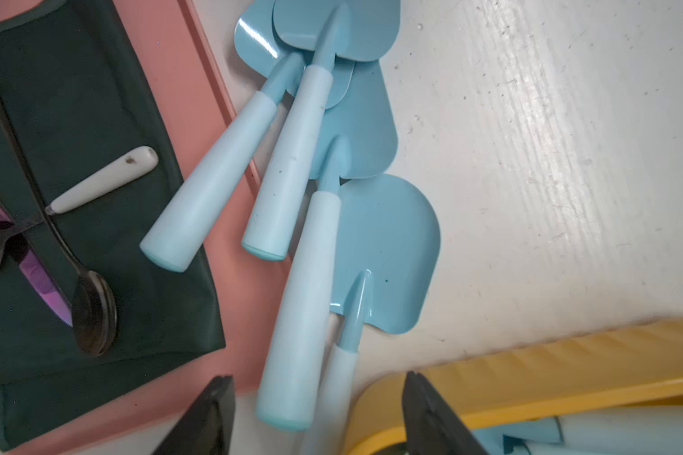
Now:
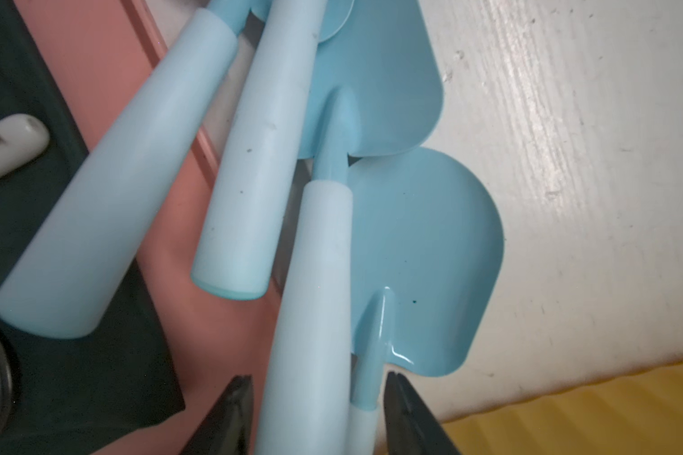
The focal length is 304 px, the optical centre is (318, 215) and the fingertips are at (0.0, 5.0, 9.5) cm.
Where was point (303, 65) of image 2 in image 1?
[314, 125]
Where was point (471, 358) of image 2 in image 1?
[423, 322]
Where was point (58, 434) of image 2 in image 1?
[139, 359]
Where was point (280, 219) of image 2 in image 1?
[296, 214]
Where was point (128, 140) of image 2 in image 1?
[214, 164]
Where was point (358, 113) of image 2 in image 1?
[349, 152]
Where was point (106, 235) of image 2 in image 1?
[199, 215]
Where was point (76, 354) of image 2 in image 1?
[157, 303]
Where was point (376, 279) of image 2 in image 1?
[359, 263]
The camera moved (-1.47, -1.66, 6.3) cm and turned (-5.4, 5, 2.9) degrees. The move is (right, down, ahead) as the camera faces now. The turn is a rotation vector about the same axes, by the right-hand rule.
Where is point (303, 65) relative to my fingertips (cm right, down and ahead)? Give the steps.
Match in image 1: (314, 125)
Lens distortion: small
Without the rotation = (314, 125) rotated by (5.4, -5, -2.9) degrees = (281, 93)
Shift in y = 93 − 65 = 28 px
Pixels from centre = 93 − 215 = -122 px
Depth = (focal length × move down − pixels from centre × move ahead) / shift = (304 × (-1.66) − (-122) × 6.3) / 28 = (-504.64 − (-768.6)) / 28 = 263.96 / 28 = 9.4 cm
Right of the camera ≈ -0.5 cm
Down from the camera ≈ -4.4 cm
Offset = (right, down, depth) − fingertips = (-0.5, -4.4, 9.4) − (0.0, 5.0, 9.5) = (-0.5, -9.4, -0.1) cm
Between the fingers? no
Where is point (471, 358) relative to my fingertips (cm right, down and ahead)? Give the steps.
Match in image 1: (423, 322)
Lens distortion: small
Without the rotation = (423, 322) rotated by (5.4, -5, -2.9) degrees = (396, 284)
Shift in x = 396 − 471 = -75 px
Pixels from centre = 396 − 318 = 78 px
Depth = (focal length × move right − pixels from centre × move ahead) / shift = (304 × (-1.47) − 78 × 6.3) / (-75) = (-446.88 − 491.4) / (-75) = -938.28 / (-75) = 12.5 cm
Right of the camera ≈ 6.3 cm
Down from the camera ≈ 5.5 cm
Offset = (right, down, depth) − fingertips = (6.3, 5.5, 12.5) − (0.0, 5.0, 9.5) = (6.3, 0.5, 3.0) cm
Between the fingers? no
